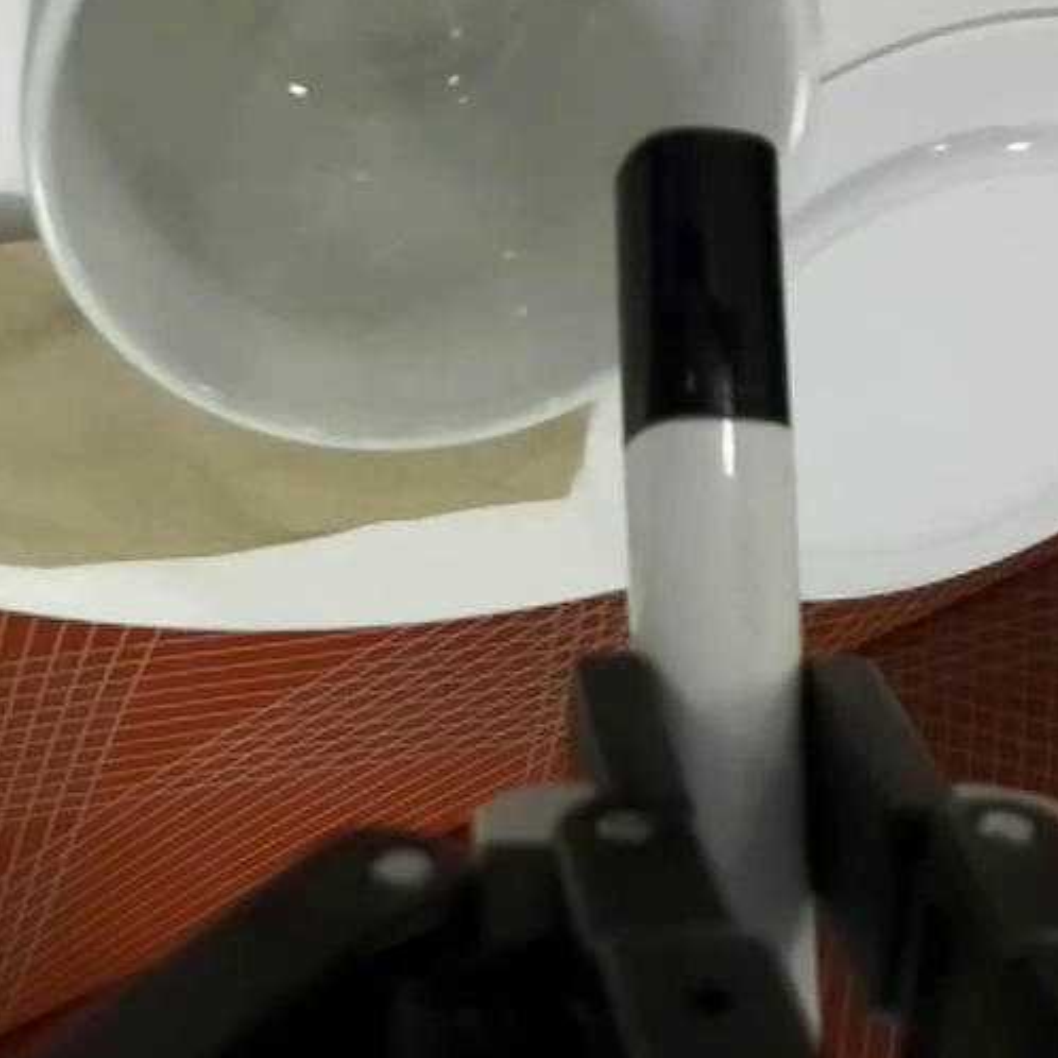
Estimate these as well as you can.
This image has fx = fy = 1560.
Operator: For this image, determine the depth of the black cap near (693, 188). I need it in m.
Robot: 0.173 meters
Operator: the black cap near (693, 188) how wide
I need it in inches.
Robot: 0.7 inches
